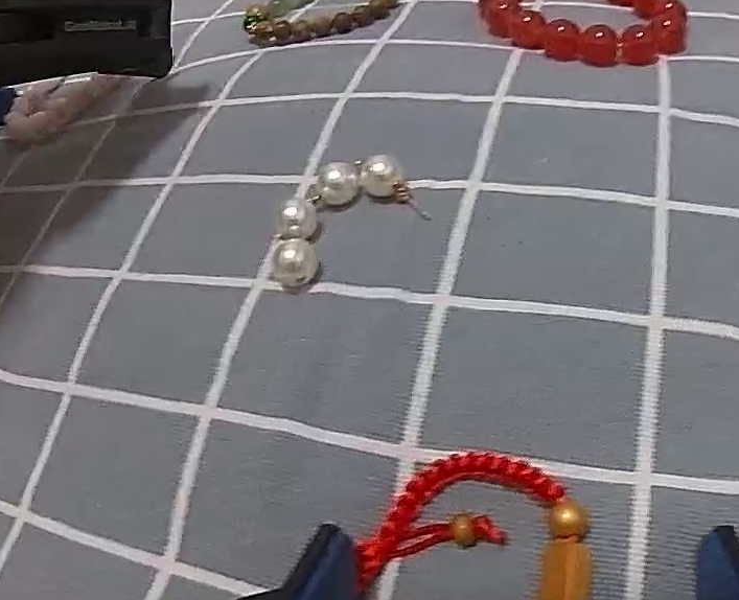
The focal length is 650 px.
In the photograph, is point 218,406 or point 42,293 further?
point 42,293

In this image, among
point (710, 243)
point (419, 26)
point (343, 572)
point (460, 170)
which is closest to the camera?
point (343, 572)

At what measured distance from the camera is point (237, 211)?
0.18 meters

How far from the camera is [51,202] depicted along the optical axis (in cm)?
21.7

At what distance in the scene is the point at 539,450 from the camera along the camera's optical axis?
0.12 m

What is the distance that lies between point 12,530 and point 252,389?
0.08 meters

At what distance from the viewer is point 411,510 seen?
121 millimetres

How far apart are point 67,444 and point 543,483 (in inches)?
4.68

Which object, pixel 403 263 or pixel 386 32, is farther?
pixel 386 32

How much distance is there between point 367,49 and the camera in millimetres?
222

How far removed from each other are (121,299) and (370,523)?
0.330 ft

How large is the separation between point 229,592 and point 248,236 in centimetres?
9.5

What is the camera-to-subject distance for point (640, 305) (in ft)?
0.45

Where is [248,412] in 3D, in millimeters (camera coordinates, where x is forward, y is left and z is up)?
(144, 28, -25)

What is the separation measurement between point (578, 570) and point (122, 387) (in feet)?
0.39

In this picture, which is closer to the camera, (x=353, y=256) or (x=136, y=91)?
(x=353, y=256)

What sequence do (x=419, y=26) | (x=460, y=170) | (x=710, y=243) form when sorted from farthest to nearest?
(x=419, y=26)
(x=460, y=170)
(x=710, y=243)

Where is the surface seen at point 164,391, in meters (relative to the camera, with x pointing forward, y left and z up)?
(0.154, 0.052, -0.021)

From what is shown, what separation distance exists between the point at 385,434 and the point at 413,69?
129 mm

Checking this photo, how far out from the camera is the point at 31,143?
0.25m

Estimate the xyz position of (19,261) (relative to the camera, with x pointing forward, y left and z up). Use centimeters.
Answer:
(20.3, 12.5, 1.7)

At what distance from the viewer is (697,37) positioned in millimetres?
193

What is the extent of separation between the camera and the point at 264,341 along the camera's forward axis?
154 mm
